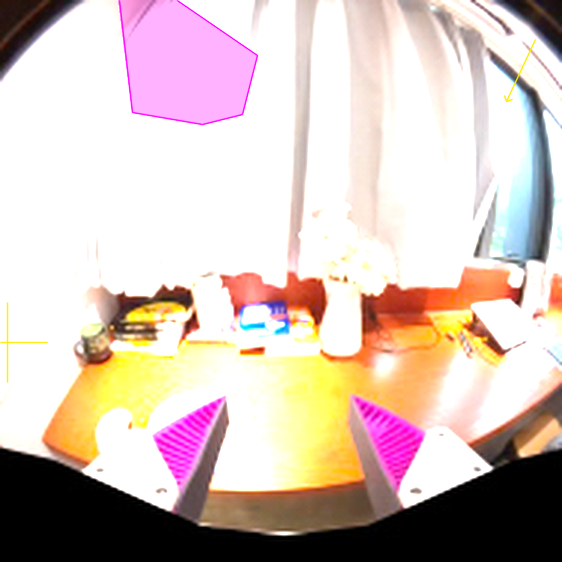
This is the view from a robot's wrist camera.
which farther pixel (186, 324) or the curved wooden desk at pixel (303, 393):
pixel (186, 324)
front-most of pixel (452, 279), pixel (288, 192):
pixel (288, 192)
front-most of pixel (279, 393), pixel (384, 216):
pixel (279, 393)
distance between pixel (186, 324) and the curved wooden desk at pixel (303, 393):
43.4 cm
